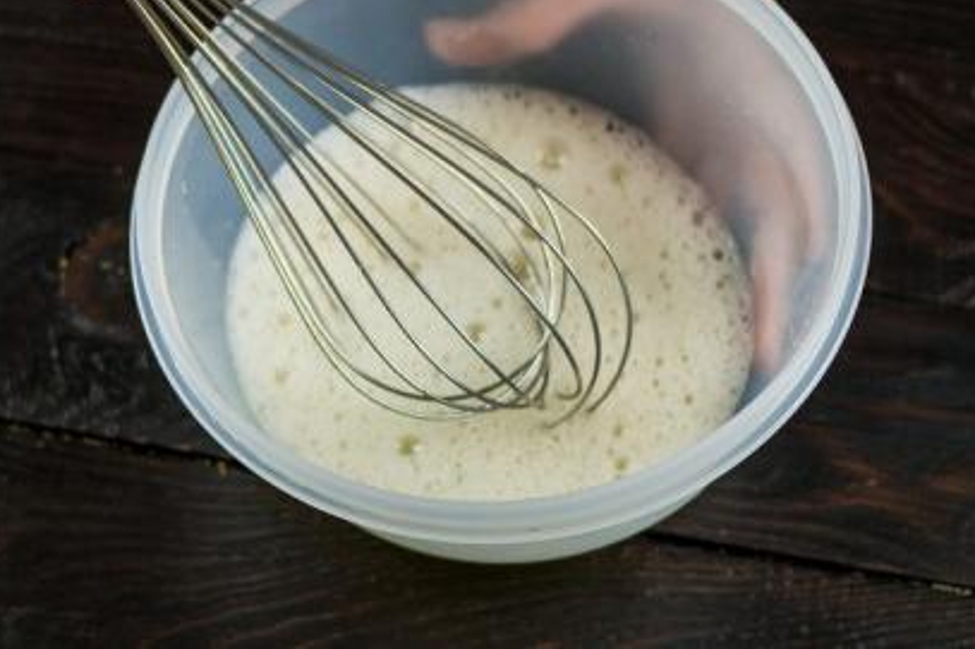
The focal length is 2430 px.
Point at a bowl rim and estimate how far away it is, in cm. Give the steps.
Location: (590, 499)
Endpoints: (202, 420), (827, 75)
Size in pixels = √((827 - 202)² + (420 - 75)²) = 714 px
Physical size ≈ 18.7 cm
Depth = focal length × physical size / size in pixels = 2430 × 18.7 / 714 = 63.6 cm
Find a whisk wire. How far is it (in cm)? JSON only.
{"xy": [343, 199], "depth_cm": 64.7}
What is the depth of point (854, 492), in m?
0.71
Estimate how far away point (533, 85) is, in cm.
74.4
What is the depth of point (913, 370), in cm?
72.5
